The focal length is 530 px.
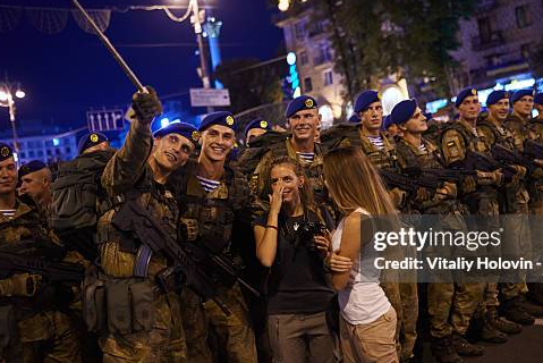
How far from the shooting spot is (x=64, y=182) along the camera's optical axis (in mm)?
3434

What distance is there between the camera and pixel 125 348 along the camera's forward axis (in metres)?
3.22

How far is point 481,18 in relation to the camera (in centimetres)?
3368

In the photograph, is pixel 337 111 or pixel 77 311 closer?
pixel 77 311

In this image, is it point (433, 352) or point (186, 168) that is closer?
point (186, 168)

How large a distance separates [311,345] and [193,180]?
54.8 inches

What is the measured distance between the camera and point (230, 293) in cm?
395

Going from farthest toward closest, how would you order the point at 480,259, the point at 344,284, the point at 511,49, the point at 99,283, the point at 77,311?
the point at 511,49
the point at 480,259
the point at 77,311
the point at 99,283
the point at 344,284

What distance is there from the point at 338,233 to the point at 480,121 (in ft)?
12.8

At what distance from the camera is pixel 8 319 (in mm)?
3727

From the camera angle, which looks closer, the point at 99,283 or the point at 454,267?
the point at 99,283

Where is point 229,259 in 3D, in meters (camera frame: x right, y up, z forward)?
(-0.30, -0.55, 3.83)

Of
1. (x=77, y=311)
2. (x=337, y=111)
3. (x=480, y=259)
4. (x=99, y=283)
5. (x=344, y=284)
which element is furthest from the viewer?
(x=337, y=111)

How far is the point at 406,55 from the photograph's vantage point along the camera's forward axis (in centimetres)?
2000

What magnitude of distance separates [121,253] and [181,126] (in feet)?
3.07

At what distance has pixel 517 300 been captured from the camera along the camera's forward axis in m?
5.44

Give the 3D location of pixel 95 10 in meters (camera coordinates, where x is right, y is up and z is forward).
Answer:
(-4.41, 4.29, 13.54)

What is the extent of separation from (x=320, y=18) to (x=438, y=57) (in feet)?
17.7

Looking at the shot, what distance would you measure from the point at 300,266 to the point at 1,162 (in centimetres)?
237

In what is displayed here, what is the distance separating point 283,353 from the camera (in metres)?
3.13

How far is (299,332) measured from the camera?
3.16m

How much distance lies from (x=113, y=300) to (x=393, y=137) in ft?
11.5

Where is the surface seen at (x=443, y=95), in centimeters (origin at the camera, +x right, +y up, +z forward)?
(666, 331, 2024)
